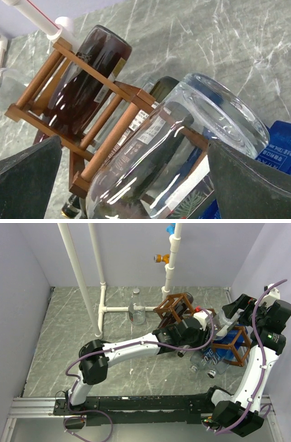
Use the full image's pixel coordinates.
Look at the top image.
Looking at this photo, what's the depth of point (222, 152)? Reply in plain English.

Looks like 11.9 cm.

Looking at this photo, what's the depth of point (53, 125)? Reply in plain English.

Looks like 40.6 cm.

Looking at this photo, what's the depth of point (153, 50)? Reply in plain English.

Looks like 56.5 cm.

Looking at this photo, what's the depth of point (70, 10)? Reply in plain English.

Looks like 68.6 cm.

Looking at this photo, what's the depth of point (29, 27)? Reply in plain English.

Looks like 75.1 cm.

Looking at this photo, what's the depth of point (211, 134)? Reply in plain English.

Looks like 19.2 cm.

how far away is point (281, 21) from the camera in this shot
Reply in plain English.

It's about 47.2 cm away.

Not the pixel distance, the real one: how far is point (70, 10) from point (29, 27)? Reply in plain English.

I get 15.8 cm.

